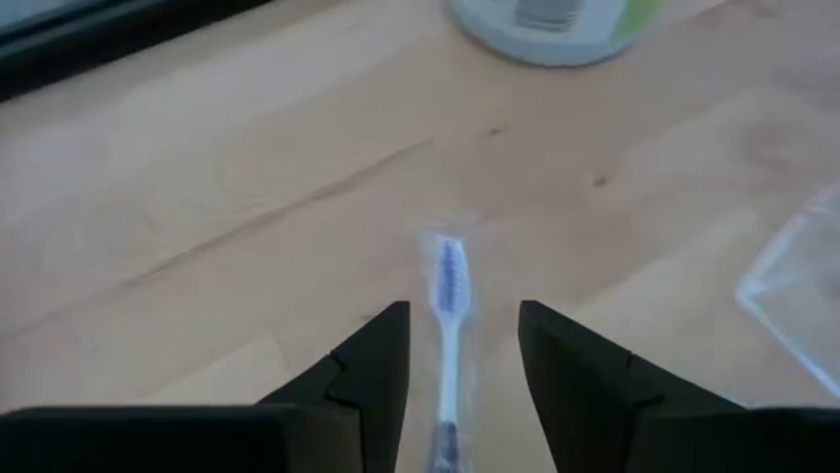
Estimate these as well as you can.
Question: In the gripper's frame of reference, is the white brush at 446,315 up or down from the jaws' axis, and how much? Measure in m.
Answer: 0.025 m down

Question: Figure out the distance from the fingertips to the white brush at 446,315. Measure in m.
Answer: 0.050 m

